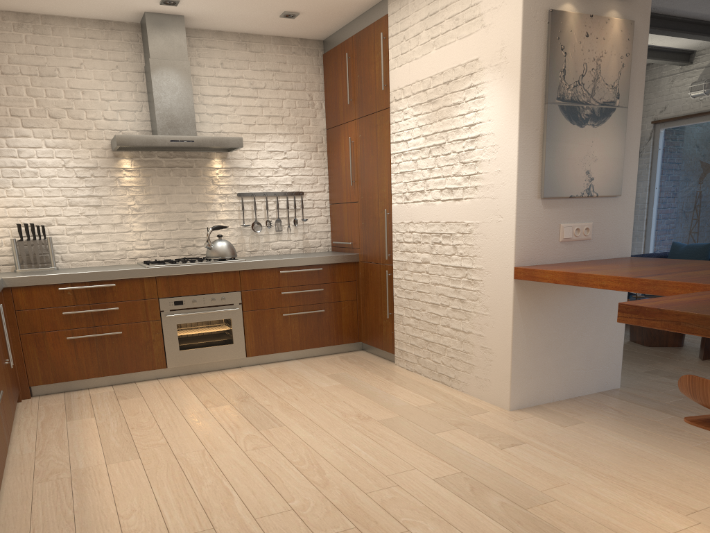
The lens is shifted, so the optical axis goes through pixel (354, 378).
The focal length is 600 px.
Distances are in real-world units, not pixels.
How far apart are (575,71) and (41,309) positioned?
3.95m

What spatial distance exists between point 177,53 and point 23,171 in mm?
1535

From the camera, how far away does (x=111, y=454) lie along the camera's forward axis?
341 centimetres

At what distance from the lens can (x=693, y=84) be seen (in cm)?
732

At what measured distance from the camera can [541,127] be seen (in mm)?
3521

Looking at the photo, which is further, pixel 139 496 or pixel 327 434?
pixel 327 434

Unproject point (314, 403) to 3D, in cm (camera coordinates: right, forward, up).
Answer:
(-28, 421, -17)

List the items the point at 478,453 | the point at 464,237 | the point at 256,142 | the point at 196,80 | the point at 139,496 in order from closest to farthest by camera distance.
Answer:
the point at 139,496 < the point at 478,453 < the point at 464,237 < the point at 196,80 < the point at 256,142

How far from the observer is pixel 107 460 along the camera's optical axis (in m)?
3.34

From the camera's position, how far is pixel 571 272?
10.7ft

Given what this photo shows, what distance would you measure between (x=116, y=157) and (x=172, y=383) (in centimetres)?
195

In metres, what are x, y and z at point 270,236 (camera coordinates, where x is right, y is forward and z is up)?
(-0.80, 5.74, 1.36)

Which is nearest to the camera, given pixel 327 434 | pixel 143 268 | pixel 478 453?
pixel 478 453

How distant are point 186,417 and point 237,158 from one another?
8.73 ft

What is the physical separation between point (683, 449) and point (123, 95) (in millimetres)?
4846

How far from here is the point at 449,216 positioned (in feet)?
13.7

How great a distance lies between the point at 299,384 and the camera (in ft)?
15.4

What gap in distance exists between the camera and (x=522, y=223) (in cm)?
361

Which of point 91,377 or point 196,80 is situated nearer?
point 91,377

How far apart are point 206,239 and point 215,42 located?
1714 millimetres

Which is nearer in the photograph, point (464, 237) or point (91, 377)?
point (464, 237)

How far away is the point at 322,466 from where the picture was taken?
315 cm

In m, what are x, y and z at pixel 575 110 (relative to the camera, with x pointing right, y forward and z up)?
(1.31, 3.57, 1.59)
